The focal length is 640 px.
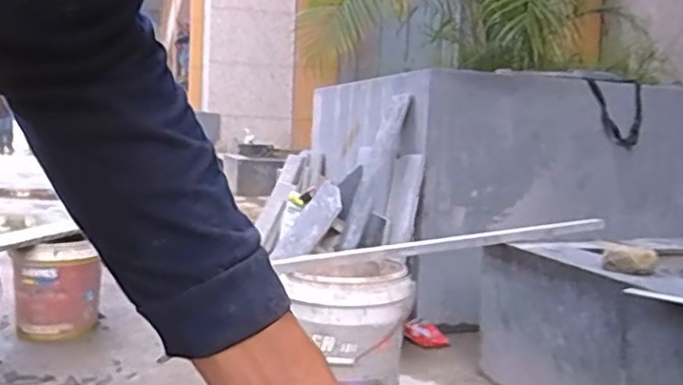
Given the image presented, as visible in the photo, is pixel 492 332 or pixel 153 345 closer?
pixel 492 332

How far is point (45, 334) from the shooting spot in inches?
89.57

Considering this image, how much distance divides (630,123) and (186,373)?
196.1cm

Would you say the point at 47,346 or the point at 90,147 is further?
the point at 47,346

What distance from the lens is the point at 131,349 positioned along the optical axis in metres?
2.317

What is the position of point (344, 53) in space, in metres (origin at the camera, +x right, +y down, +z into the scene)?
(0.015, -0.614, 2.784)

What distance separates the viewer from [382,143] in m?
2.710

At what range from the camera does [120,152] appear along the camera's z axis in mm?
336

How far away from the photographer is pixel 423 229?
7.887ft

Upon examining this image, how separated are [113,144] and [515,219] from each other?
235.3 centimetres

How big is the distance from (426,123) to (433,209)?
0.325 meters

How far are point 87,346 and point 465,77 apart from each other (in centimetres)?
169.9

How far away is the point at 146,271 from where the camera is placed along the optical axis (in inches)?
13.69

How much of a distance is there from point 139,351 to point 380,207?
106.5 cm

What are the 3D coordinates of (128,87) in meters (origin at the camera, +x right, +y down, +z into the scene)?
(-0.113, -0.056, 0.334)

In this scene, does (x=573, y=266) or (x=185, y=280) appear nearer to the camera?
(x=185, y=280)

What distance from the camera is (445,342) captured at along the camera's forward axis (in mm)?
2307

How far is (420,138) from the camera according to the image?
2396mm

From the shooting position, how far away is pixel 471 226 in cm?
243.5

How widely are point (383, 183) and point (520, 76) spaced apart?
0.726 meters

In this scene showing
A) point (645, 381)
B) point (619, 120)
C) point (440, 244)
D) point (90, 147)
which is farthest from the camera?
point (619, 120)

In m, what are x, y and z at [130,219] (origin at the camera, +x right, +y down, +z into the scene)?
(-0.113, 0.014, 0.342)

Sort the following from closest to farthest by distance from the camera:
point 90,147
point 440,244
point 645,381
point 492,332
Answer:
point 90,147 < point 645,381 < point 440,244 < point 492,332
